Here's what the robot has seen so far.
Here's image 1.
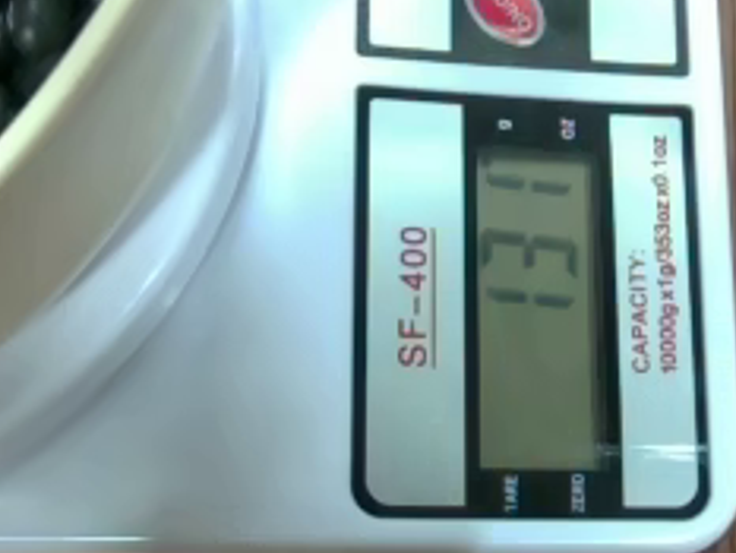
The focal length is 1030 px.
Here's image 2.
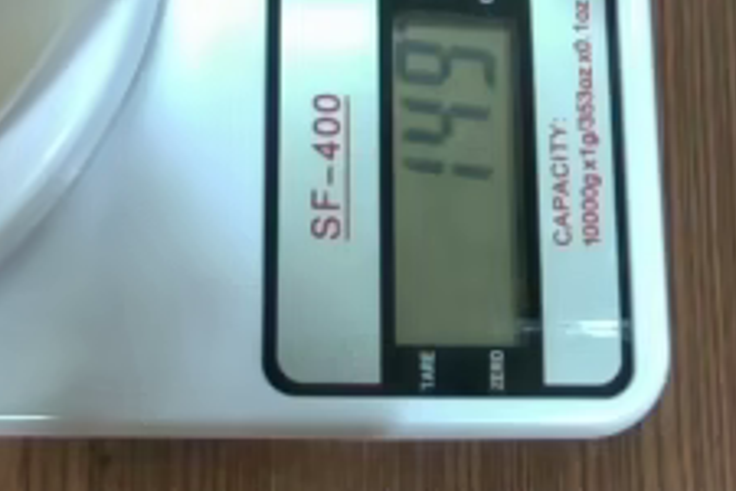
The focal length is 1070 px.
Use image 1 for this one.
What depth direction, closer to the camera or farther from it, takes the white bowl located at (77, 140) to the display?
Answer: farther
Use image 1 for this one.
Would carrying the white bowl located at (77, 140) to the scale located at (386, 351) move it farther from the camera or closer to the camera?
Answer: farther
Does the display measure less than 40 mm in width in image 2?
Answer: Yes
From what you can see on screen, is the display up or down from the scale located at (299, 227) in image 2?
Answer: up
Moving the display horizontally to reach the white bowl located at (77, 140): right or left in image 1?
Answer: left
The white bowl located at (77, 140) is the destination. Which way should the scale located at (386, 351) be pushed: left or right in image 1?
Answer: left
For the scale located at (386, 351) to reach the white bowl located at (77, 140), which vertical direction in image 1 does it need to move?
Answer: up
